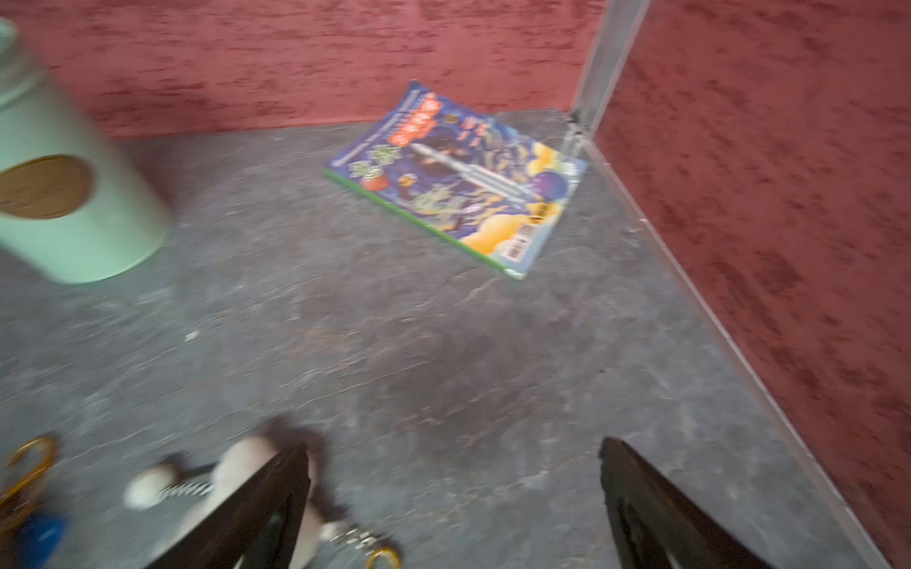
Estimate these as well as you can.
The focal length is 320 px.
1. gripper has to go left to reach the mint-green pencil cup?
Yes.
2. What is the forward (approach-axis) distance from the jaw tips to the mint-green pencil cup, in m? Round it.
The remaining forward travel before the fingers are even with the mint-green pencil cup is 0.18 m.
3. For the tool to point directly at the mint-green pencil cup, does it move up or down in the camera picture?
The gripper, to aim squarely at the mint-green pencil cup, must move in the image up.
